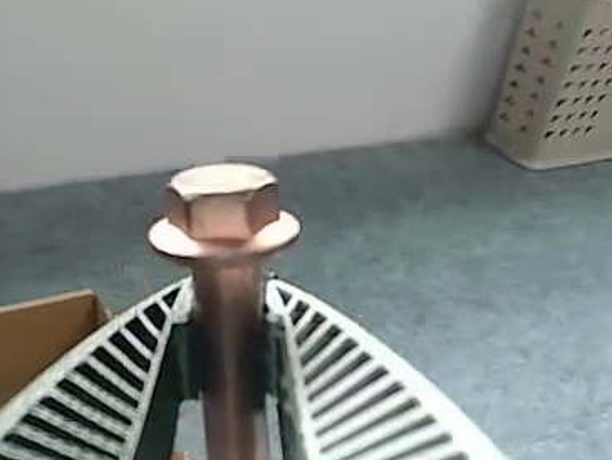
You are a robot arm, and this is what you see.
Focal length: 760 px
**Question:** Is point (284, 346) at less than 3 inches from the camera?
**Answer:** no

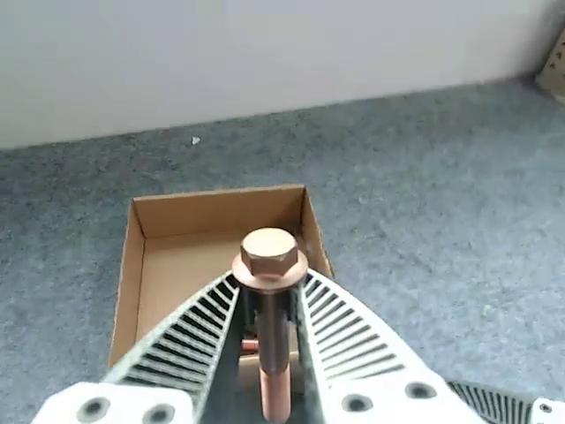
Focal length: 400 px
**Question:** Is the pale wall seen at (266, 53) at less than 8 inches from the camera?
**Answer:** no

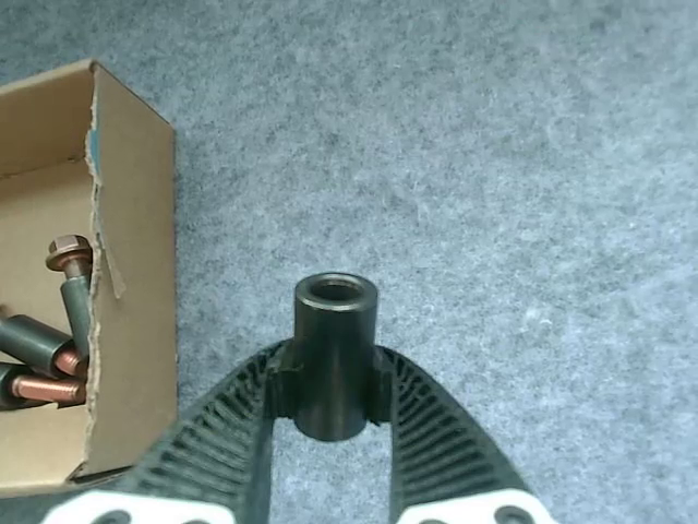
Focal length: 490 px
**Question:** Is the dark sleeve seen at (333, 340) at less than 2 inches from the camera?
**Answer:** no

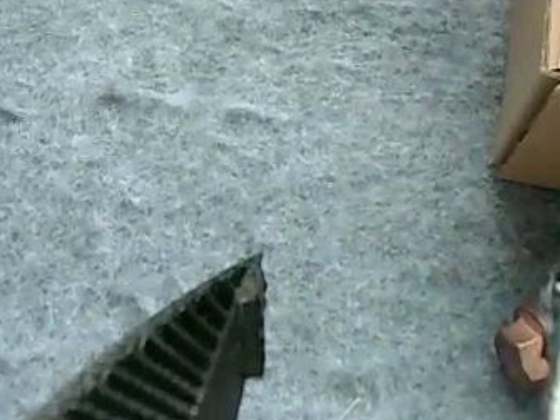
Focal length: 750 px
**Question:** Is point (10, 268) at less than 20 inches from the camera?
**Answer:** yes

